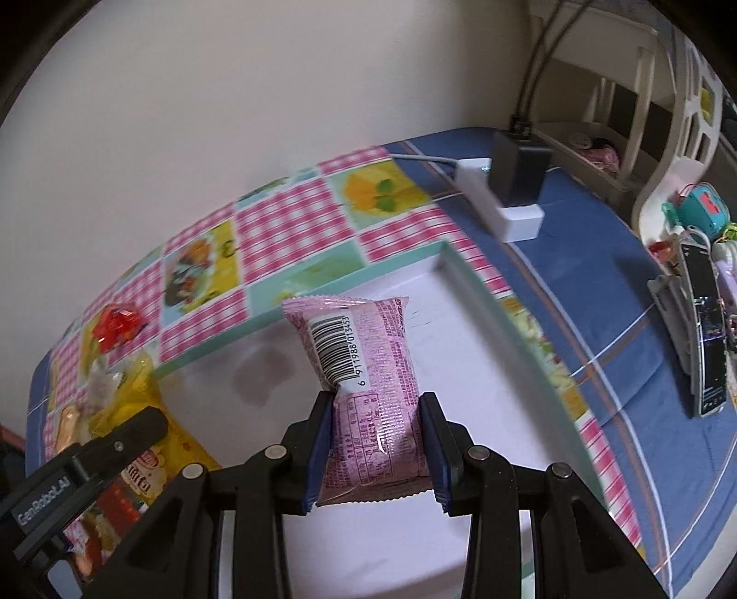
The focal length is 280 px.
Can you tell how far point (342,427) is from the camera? 100 millimetres.
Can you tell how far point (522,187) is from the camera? 202 millimetres.
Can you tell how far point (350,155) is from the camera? 344 millimetres.
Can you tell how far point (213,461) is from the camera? 143 millimetres.
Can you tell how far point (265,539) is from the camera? 44 millimetres.
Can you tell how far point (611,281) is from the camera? 201 millimetres.
